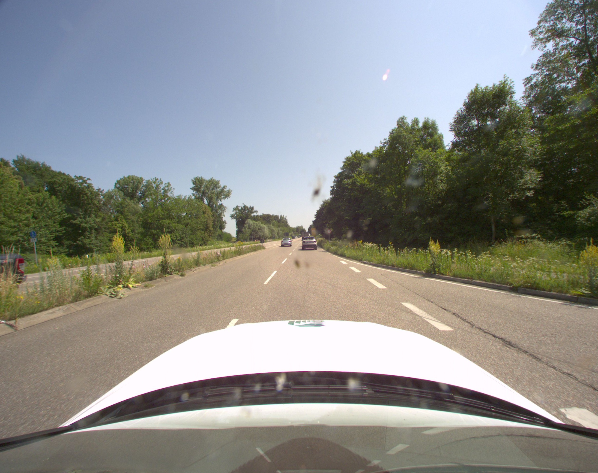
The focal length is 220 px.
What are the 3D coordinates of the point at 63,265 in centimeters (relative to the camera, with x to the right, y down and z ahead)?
(-579, 73, 540)

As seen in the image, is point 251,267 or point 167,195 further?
point 167,195

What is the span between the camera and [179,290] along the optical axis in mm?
6597

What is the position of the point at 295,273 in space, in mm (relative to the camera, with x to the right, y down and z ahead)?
(-320, 1619, 9631)

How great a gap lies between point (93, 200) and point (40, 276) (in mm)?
66707

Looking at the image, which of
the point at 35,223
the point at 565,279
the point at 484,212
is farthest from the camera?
the point at 35,223

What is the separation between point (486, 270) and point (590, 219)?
8.05 m

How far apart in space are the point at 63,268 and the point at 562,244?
62.7ft

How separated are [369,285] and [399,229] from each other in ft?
48.0

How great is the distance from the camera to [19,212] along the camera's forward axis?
36588 millimetres

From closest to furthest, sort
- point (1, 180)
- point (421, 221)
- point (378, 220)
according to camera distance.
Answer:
1. point (421, 221)
2. point (378, 220)
3. point (1, 180)

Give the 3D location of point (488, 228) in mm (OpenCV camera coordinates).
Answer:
(12977, -424, 15623)

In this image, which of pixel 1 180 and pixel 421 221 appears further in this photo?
pixel 1 180

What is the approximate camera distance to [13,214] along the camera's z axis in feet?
118

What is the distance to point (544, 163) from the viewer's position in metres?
17.1

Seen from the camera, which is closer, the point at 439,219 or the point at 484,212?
the point at 484,212

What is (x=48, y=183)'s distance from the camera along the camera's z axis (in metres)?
53.7

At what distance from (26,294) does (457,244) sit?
68.4ft

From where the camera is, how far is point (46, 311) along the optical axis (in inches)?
176

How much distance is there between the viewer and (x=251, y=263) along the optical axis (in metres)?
13.6

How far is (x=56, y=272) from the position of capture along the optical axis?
5.76 metres

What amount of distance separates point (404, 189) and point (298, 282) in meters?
15.5

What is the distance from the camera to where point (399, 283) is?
7305mm
